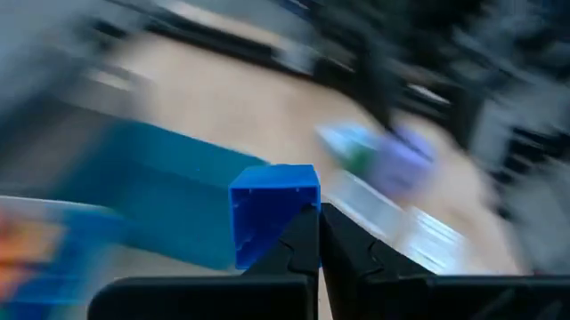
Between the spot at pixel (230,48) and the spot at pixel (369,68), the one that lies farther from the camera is the spot at pixel (230,48).
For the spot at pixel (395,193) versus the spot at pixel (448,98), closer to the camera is the spot at pixel (448,98).
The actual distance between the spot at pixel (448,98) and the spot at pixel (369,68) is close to 9 centimetres.
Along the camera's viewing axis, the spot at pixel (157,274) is 29 centimetres out.
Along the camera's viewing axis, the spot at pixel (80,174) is 28 centimetres out.
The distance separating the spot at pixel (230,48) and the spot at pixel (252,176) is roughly 54 centimetres.
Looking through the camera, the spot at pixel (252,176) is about 12 centimetres away.
